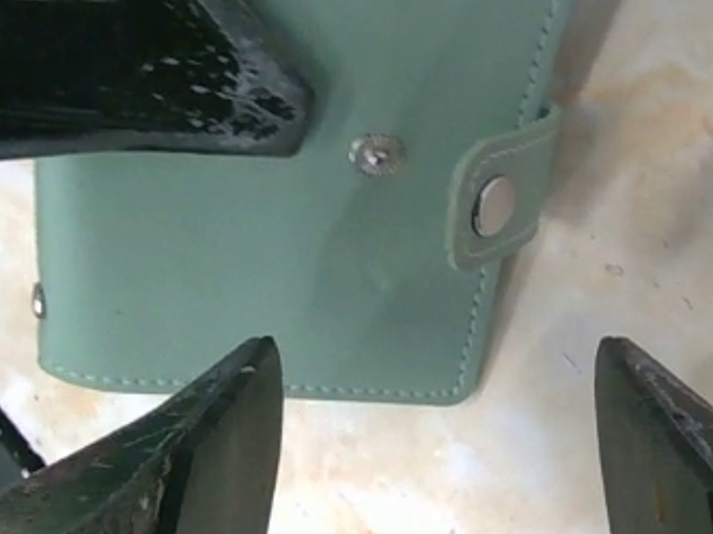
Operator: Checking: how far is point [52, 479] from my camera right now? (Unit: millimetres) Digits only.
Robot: 94
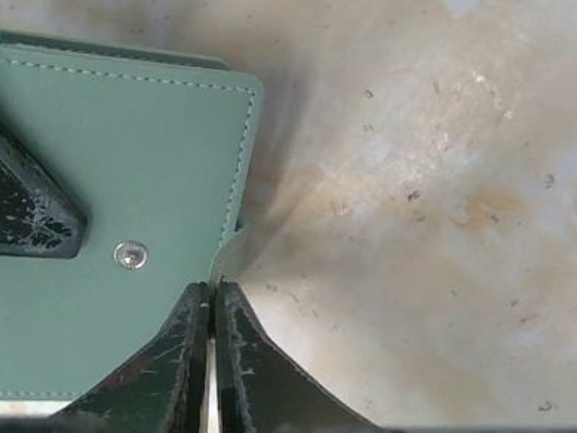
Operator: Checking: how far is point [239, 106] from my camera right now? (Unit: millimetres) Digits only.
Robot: 155
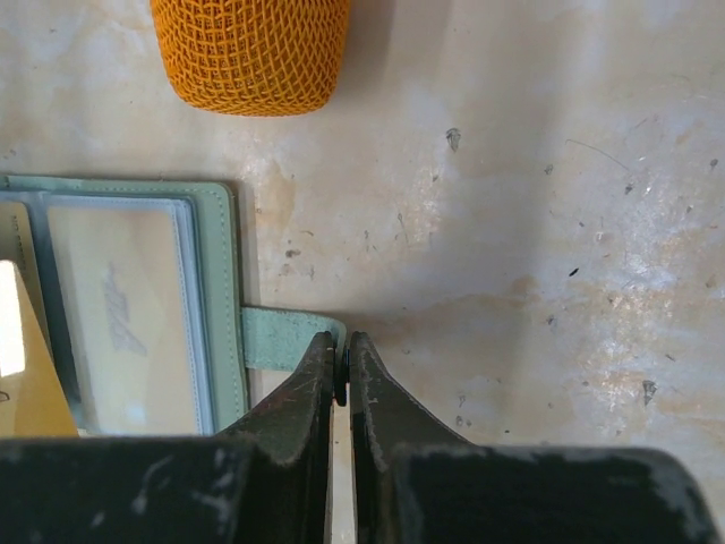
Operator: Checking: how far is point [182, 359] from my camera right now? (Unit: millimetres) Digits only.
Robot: 170
